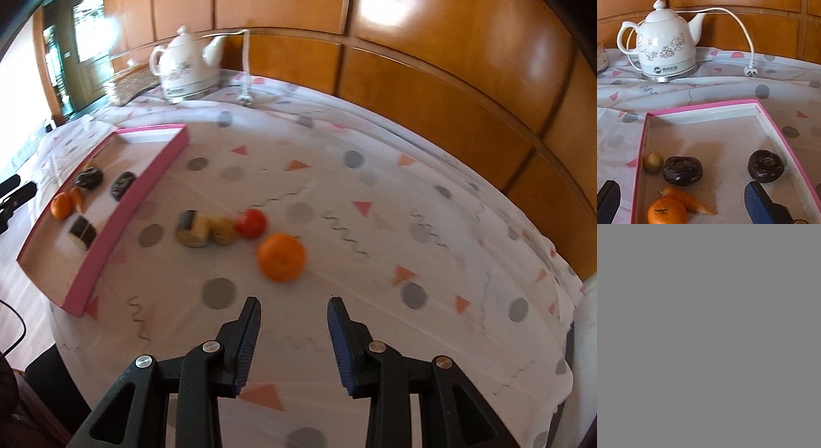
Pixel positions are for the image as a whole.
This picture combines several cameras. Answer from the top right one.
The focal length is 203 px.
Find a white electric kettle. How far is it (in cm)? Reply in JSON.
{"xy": [665, 44], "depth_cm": 42.9}
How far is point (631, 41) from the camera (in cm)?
59.0
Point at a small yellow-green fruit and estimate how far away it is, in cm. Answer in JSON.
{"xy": [654, 162], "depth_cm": 24.7}
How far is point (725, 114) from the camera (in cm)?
32.9
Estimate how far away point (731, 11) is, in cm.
47.3
